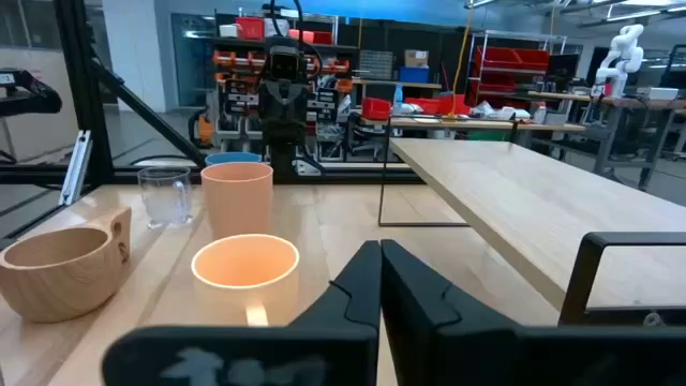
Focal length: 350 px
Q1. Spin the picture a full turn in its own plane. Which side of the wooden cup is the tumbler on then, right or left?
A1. right

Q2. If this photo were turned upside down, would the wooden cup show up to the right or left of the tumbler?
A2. right

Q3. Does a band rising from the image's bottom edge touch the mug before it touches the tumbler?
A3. yes

